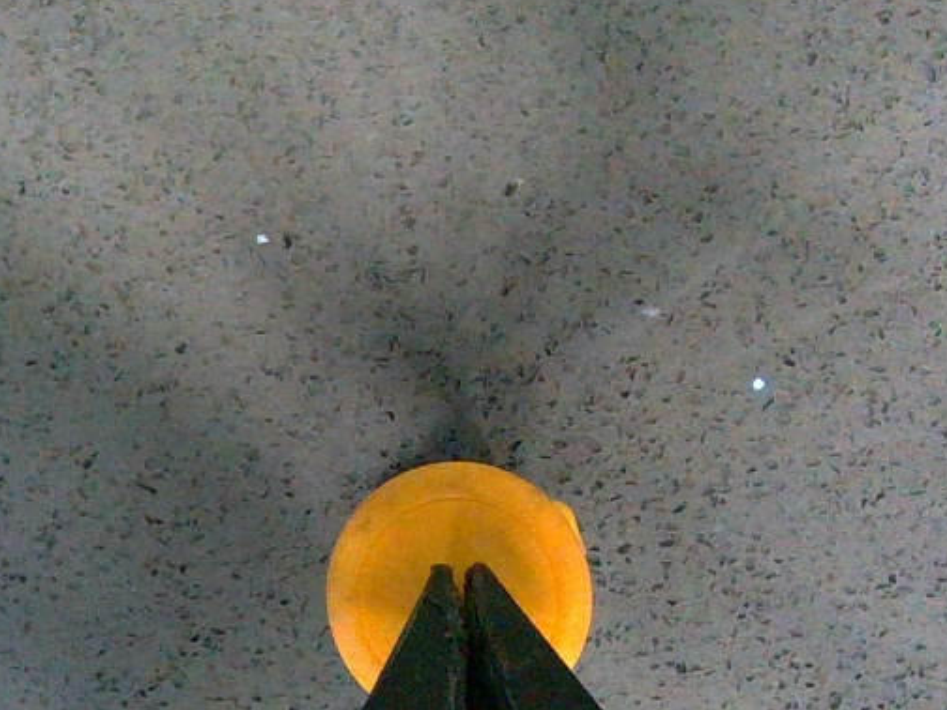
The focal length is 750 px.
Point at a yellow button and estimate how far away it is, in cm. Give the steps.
Location: (451, 513)
Endpoints: (326, 586), (584, 555)
Size in the image = √((584 − 326)² + (586 − 555)²) = 260 px
True size ≈ 3.7 cm
Depth = focal length × true size ÷ size in the image = 750 × 3.7 ÷ 260 = 10.7 cm
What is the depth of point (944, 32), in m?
0.174
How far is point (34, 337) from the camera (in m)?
0.177
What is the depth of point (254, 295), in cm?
17.3
